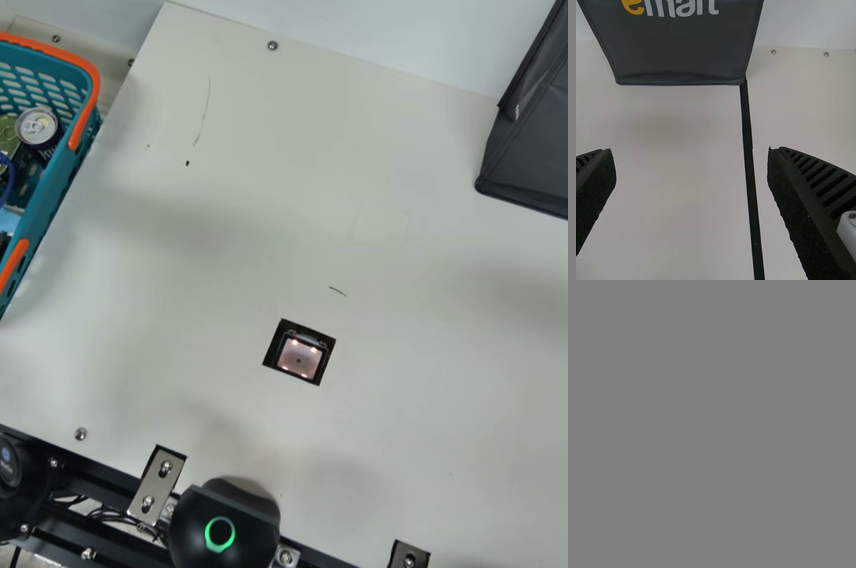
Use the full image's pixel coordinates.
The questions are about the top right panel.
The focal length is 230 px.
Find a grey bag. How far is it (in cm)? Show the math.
Position in the image: (678, 52)
Edge pixels: (599, 43), (753, 43)
Apparent size = 753 - 599 = 154 px
Real size: about 29.0 cm
Depth = focal length * real size / apparent size = 230 * 29.0 / 154 = 43.3 cm
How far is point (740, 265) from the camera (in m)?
0.382
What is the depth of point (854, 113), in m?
0.524
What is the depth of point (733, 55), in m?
0.459
